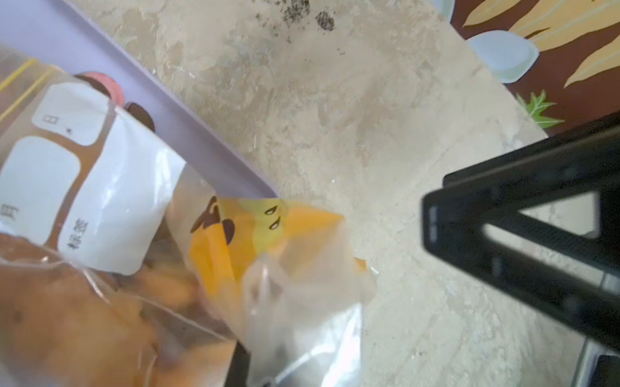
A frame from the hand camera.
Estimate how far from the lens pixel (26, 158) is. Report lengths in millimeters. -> 125 millimeters
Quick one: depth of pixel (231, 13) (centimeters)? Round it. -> 26 centimeters
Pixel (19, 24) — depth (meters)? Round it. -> 0.18 meters
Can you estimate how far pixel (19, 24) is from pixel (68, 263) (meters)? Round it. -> 0.16 meters
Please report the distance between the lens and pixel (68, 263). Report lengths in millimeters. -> 130 millimeters
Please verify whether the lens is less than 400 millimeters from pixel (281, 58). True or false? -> true
